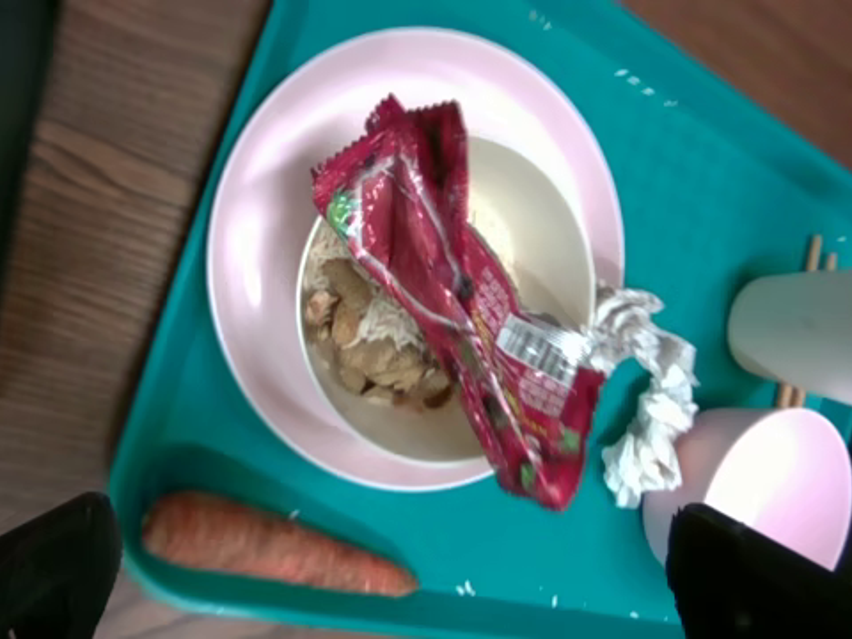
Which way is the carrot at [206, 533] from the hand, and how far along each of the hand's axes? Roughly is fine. 67 mm left; 86 mm down; 80 mm forward
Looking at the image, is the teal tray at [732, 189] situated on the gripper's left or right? Right
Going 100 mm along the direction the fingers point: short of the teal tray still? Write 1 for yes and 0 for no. 1
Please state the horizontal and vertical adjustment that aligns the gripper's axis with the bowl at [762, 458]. 204 mm right; 136 mm down
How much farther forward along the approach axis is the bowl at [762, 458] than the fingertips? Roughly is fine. 181 mm
